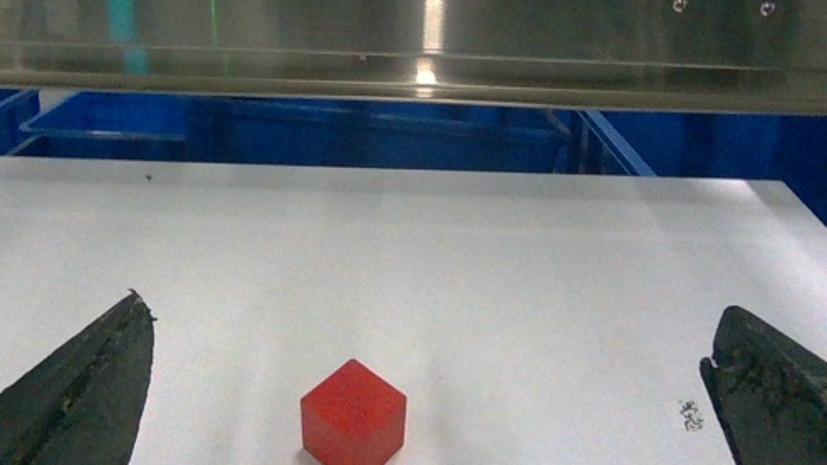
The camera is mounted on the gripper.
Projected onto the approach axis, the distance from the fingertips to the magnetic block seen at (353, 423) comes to 4.7 inches.
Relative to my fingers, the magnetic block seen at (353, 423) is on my left.
